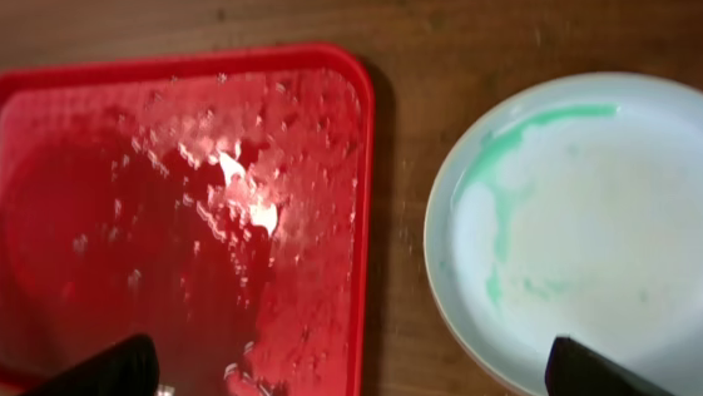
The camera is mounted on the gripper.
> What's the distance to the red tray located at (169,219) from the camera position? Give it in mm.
335
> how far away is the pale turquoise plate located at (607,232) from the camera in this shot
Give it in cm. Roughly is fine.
24
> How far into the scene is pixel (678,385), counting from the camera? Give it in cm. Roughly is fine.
22
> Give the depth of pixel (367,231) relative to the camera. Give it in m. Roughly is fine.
0.28
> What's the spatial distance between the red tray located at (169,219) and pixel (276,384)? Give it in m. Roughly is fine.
0.16
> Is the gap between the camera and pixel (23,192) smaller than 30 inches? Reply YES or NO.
YES.
